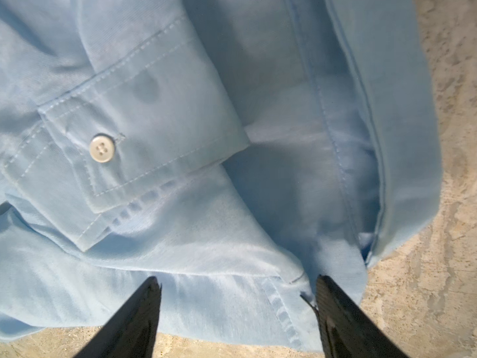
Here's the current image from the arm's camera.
Q: how far are the fingertips from the buttoned cuff located at (151, 131)? (Unit: centimetres) A rough figure will do. Spell it out. seven centimetres
